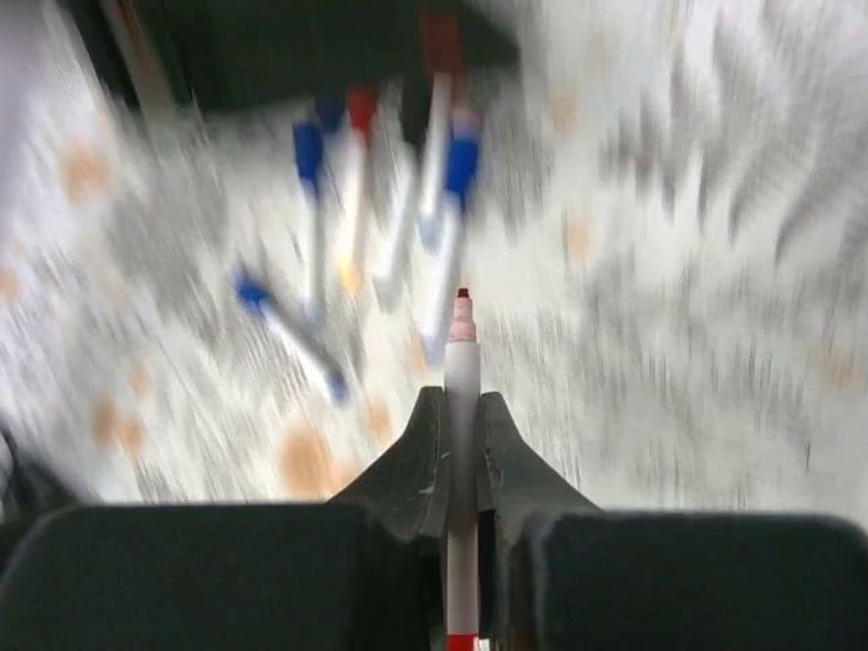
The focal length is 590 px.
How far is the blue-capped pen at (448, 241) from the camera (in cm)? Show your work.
True size ≈ 11.7 cm
Edges: (429, 361), (469, 112)
Size in pixels = sqrt((469 - 429)^2 + (361 - 112)^2) = 252 px
Distance = focal length * true size / size in pixels = 590 * 11.7 / 252 = 27.4 cm
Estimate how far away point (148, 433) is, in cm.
39.2
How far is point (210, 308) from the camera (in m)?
0.36
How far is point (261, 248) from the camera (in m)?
0.34
